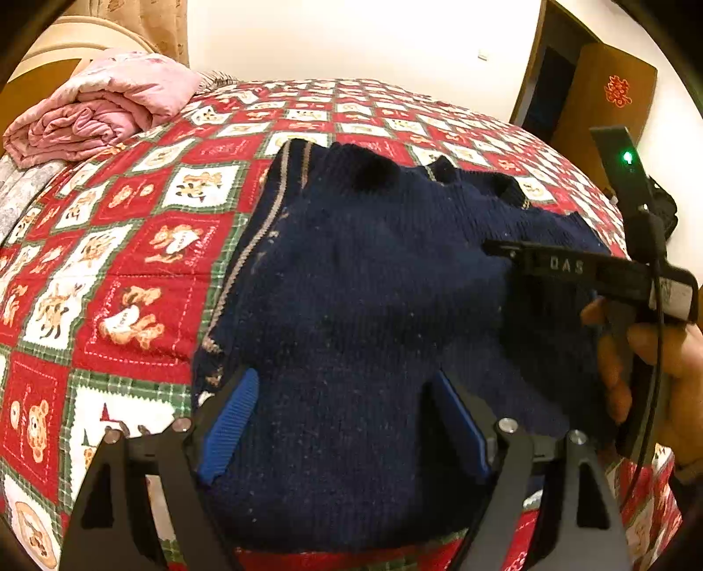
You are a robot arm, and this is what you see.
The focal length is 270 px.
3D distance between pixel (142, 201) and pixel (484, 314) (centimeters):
31.4
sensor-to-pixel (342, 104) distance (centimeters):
49.9
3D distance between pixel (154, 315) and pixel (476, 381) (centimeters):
18.4
